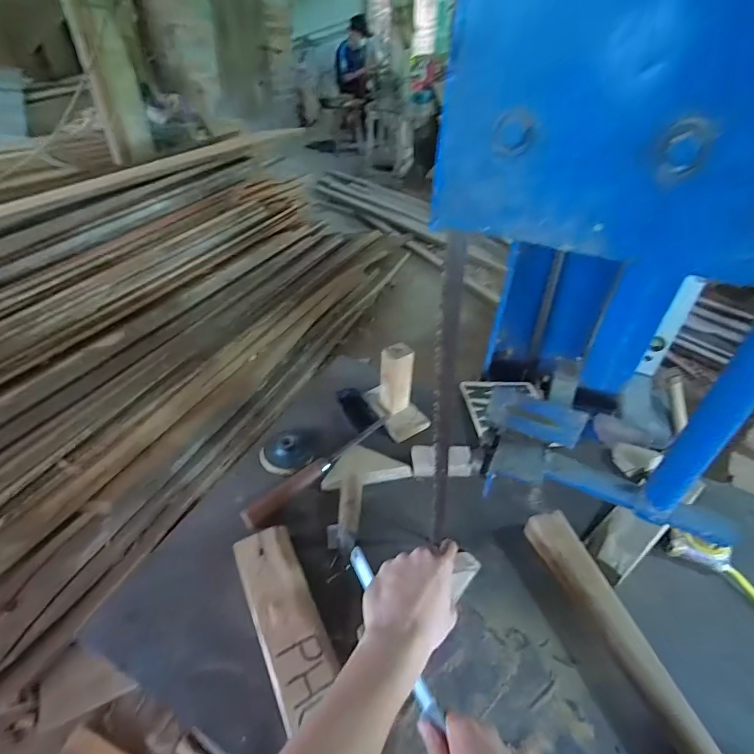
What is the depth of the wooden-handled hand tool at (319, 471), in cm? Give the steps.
Edges: (246, 528), (383, 416)
Actual size across the view ≈ 28.9 cm
Apparent size = √((383 - 246)² + (528 - 416)²) = 177 px
Focal length ≈ 430 px
Depth = focal length × actual size / apparent size = 430 × 28.9 / 177 = 70.2 cm
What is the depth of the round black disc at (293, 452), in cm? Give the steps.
Edges: (260, 464), (319, 434)
Actual size across the view ≈ 11.4 cm
Apparent size = √((319 - 260)² + (464 - 434)²) = 66 px
Depth = focal length × actual size / apparent size = 430 × 11.4 / 66 = 74.3 cm
